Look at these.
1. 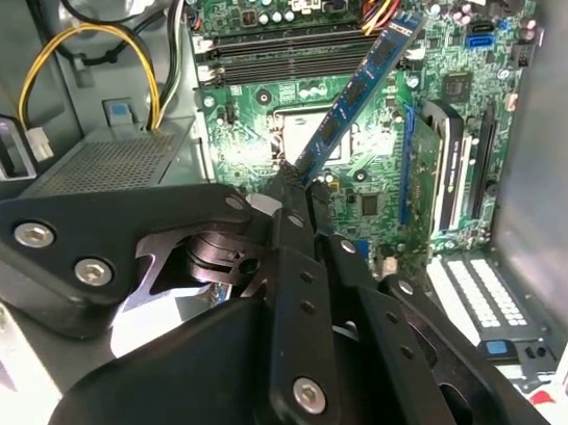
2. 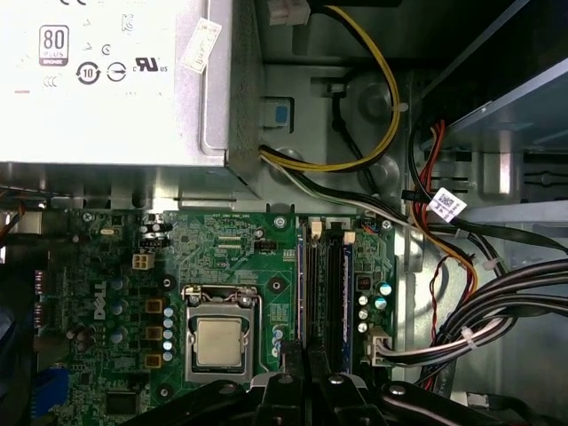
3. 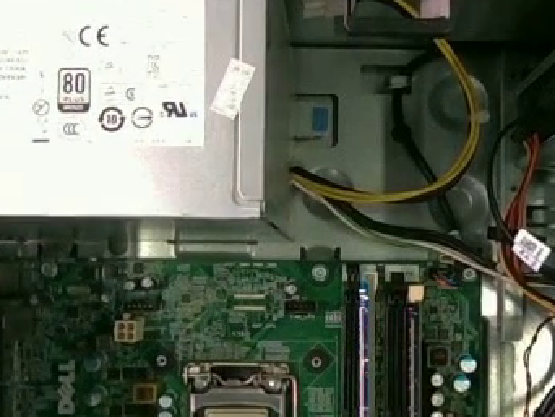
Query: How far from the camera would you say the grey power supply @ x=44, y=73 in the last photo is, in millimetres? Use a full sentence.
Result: The grey power supply @ x=44, y=73 in the last photo sits 181 millimeters from the camera.
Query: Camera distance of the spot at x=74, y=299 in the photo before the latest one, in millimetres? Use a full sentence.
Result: The z-distance from the camera to the spot at x=74, y=299 in the photo before the latest one is 240 millimeters.
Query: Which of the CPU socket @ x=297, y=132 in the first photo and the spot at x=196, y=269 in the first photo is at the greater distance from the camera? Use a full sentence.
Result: Comparing the spot at x=196, y=269 in the first photo and the CPU socket @ x=297, y=132 in the first photo, the more distant object is the CPU socket @ x=297, y=132 in the first photo.
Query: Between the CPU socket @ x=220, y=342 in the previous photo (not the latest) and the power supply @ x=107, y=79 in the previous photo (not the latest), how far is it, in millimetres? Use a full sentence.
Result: Measured in 3D, the distance from the power supply @ x=107, y=79 in the previous photo (not the latest) to the CPU socket @ x=220, y=342 in the previous photo (not the latest) is 181 millimeters.
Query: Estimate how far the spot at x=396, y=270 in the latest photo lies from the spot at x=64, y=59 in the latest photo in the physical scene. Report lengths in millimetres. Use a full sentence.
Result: As the crow flies, the spot at x=64, y=59 in the latest photo to the spot at x=396, y=270 in the latest photo is 181 millimeters.
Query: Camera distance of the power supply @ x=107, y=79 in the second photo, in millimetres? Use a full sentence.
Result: The scene depth at the power supply @ x=107, y=79 in the second photo is 101 millimeters.
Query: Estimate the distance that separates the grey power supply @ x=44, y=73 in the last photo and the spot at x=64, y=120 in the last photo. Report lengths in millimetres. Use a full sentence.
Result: The distance of the grey power supply @ x=44, y=73 in the last photo from the spot at x=64, y=120 in the last photo is about 14 millimeters.
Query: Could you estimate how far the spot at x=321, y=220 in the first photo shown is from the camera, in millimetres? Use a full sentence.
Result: The image puts the spot at x=321, y=220 in the first photo shown at a depth of 138 millimeters.
